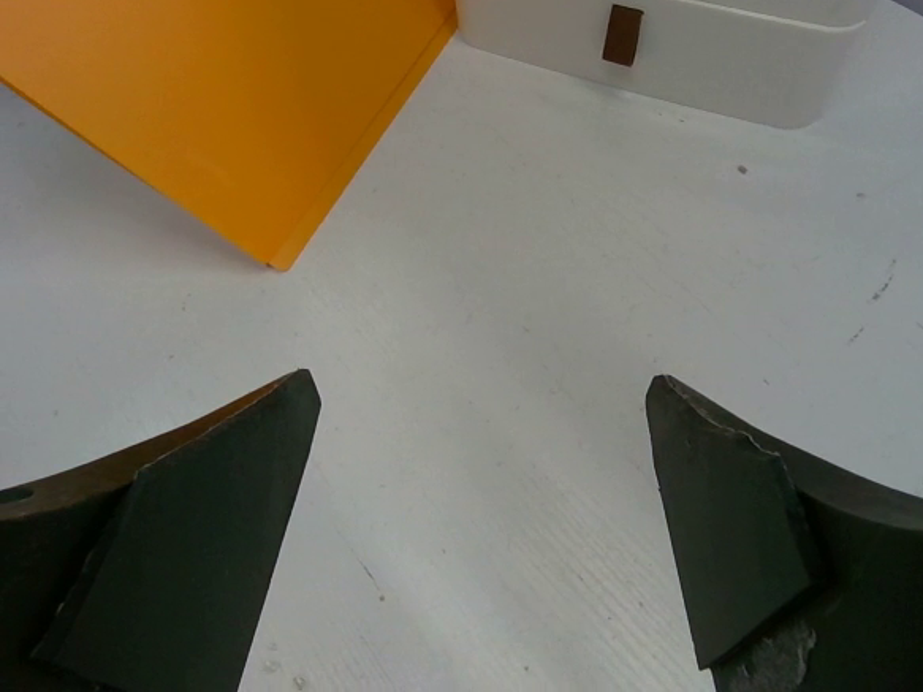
Along the direction of approach, how far does the organizer located at (725, 22) lie ahead of the tips (mm)?
Answer: around 289 mm
How far must the arm move sideways so the gripper is aligned with the organizer located at (725, 22) (mm)?
Answer: right by 135 mm
